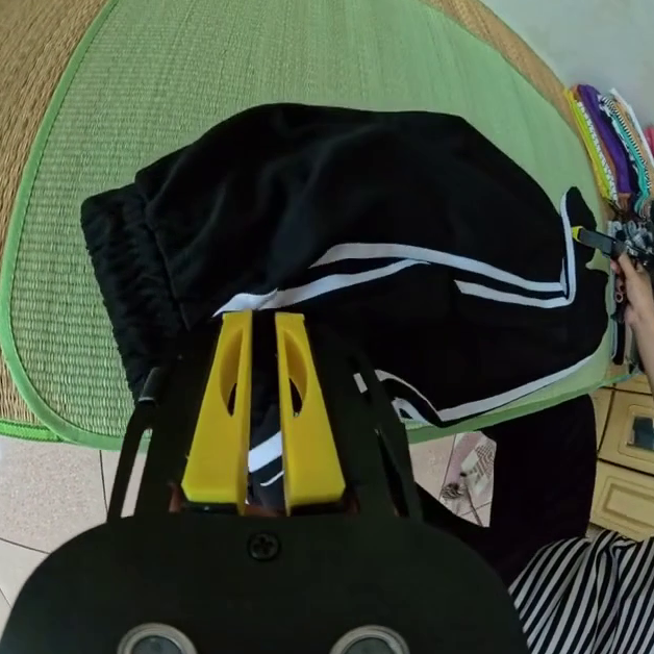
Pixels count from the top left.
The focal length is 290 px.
* **closer to viewer the spot at [478, 236] vs the spot at [181, 173]:** spot at [181, 173]
* **closer to viewer the spot at [283, 230] vs the spot at [116, 271]:** spot at [116, 271]
* **closer to viewer the spot at [451, 102] vs the spot at [147, 331]:** spot at [147, 331]
* **3D distance between the spot at [147, 331] and the spot at [478, 236] (inches):** 11.1
